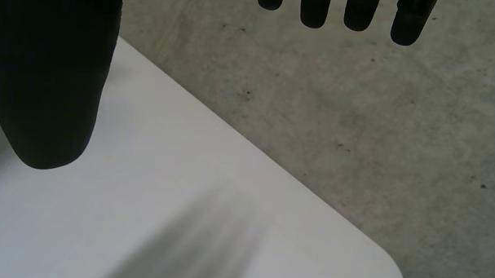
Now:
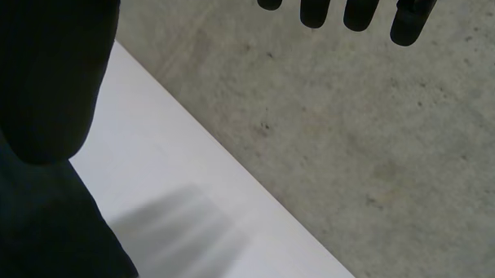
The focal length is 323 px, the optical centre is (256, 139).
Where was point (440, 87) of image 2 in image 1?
[389, 44]
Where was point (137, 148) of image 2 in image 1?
[141, 125]
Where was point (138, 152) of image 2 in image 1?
[142, 127]
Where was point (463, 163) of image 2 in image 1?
[412, 107]
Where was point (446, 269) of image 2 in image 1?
[404, 194]
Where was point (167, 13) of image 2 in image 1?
[151, 1]
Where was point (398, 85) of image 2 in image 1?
[353, 45]
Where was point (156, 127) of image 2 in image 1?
[155, 104]
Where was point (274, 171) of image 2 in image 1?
[259, 129]
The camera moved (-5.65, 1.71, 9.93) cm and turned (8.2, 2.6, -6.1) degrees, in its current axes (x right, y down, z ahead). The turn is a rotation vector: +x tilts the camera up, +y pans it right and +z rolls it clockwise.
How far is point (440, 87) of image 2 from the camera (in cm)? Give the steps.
Match in image 1: (389, 44)
Lens distortion: small
With the camera's turn undone = (389, 44) rotated by (-8.2, -2.6, 6.1) degrees = (375, 107)
Parallax in x = 375 - 440 = -65 px
Pixels from centre = 375 - 256 = 119 px
Depth = (focal length × move right - pixels from centre × move ahead) / parallax = (323 × (-5.65) - 119 × 9.93) / (-65) = (-1824.95 - 1181.67) / (-65) = -3006.62 / (-65) = 46.3 cm
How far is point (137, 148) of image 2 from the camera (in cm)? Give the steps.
Match in image 1: (141, 125)
Lens distortion: small
With the camera's turn undone = (141, 125) rotated by (-8.2, -2.6, 6.1) degrees = (124, 158)
Parallax in x = 124 - 137 = -13 px
Pixels from centre = 124 - 256 = -132 px
Depth = (focal length × move right - pixels from centre × move ahead) / parallax = (323 × (-5.65) - (-132) × 9.93) / (-13) = (-1824.95 - (-1310.76)) / (-13) = -514.19 / (-13) = 39.6 cm
